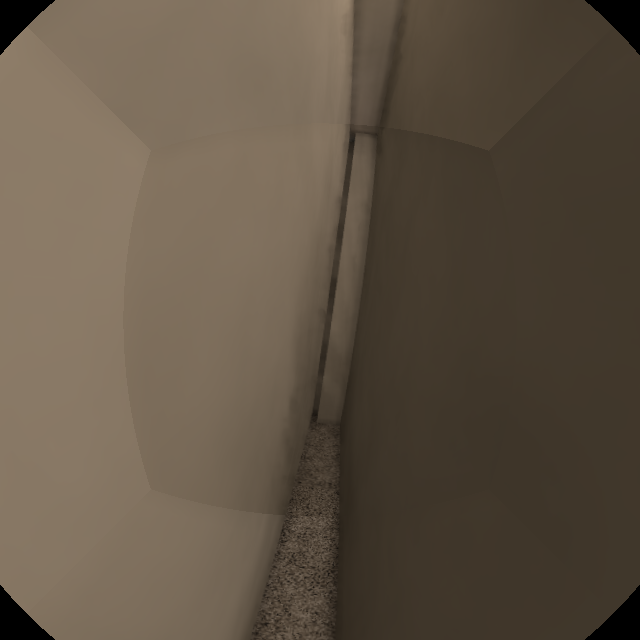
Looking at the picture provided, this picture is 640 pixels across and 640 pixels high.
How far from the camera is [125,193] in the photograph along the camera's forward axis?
61 mm

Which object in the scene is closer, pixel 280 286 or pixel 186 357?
pixel 186 357

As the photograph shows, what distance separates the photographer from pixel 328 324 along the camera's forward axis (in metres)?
1.818

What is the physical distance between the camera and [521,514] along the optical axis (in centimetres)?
8.9

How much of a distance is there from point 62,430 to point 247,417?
0.702 ft

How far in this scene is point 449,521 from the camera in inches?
6.52

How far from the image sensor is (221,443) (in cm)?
17.8

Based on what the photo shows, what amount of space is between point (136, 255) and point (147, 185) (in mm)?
28

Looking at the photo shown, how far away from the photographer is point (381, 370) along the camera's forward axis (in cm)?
65.7

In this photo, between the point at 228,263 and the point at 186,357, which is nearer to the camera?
the point at 186,357

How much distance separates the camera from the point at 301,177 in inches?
12.88

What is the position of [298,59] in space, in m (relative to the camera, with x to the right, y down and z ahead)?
(-0.025, -0.298, 0.174)

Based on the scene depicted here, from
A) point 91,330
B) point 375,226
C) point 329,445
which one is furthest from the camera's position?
point 329,445

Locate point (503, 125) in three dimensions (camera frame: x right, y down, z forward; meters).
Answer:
(0.181, -0.192, 0.145)

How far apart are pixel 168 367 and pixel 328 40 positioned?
59.8 centimetres

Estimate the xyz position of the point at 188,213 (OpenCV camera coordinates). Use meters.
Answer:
(-0.064, -0.052, 0.103)

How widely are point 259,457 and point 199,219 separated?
12.51 inches

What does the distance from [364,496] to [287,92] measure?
780mm

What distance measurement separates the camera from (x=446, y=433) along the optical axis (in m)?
0.236

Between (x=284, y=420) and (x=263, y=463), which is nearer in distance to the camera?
(x=263, y=463)

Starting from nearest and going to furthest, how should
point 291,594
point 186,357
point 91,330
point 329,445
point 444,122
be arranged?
point 91,330
point 186,357
point 444,122
point 291,594
point 329,445

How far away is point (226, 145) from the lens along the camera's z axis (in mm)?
117

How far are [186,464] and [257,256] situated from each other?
17.6 cm
